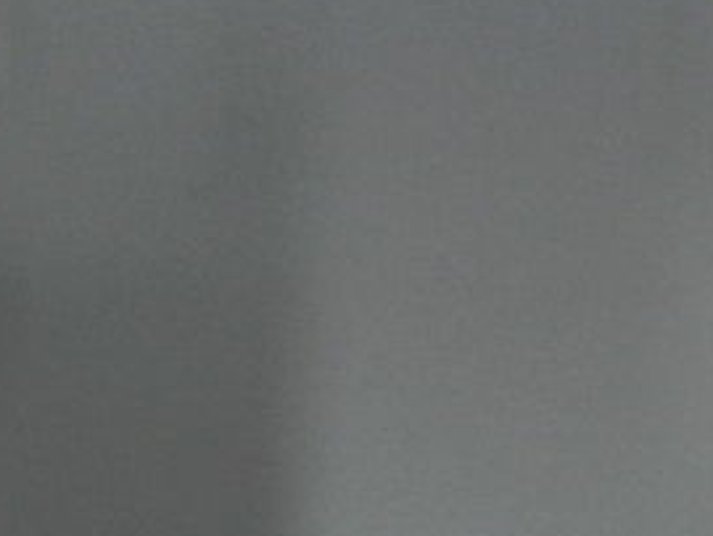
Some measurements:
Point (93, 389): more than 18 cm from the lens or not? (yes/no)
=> Yes.
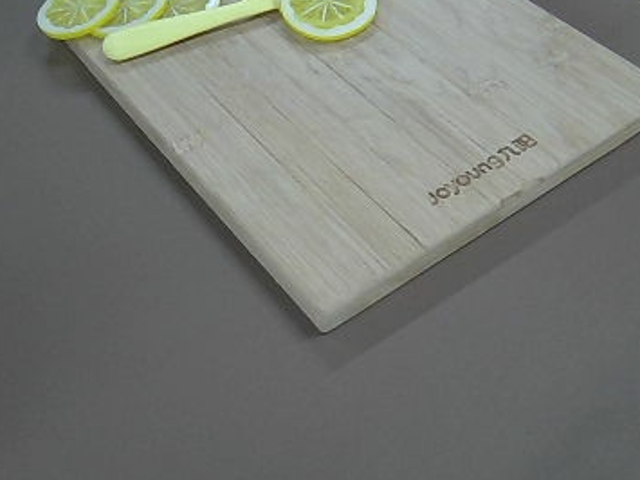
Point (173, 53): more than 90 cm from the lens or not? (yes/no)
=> No.
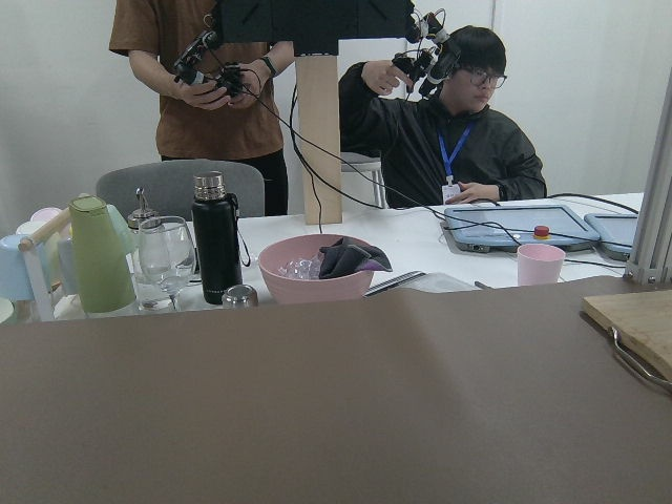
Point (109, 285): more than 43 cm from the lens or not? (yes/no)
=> Yes.
